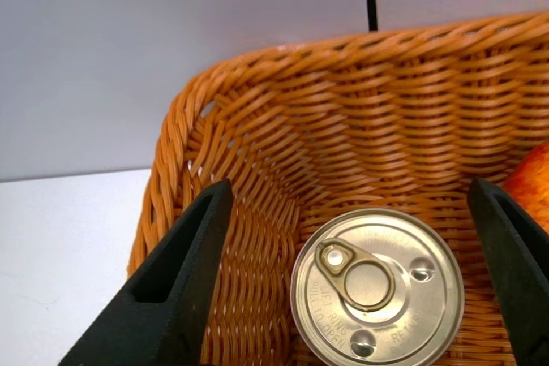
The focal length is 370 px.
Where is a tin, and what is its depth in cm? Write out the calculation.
Pixel: (378, 292)
Endpoints: (291, 295), (464, 295)
Size in pixels = 464 - 291 = 173 px
True size: about 6.7 cm
Depth = focal length * true size / size in pixels = 370 * 6.7 / 173 = 14.3 cm
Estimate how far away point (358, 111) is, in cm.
16.2
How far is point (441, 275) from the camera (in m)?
0.142
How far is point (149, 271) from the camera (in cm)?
8.2
